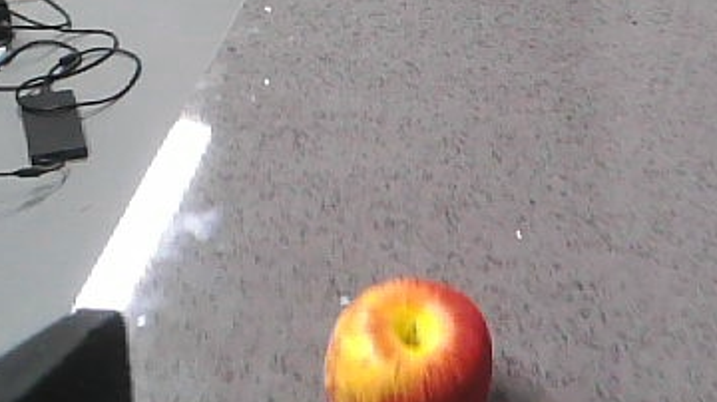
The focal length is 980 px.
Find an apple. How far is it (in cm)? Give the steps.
Position in the image: (411, 349)
Endpoints: (325, 370), (490, 370)
Size in the image = 490 - 325 = 165 px
True size ≈ 6.9 cm
Depth = focal length · true size / size in the image = 980 · 6.9 / 165 = 41.0 cm
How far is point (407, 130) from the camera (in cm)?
63.5
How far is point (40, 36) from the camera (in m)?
2.209
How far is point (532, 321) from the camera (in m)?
0.509
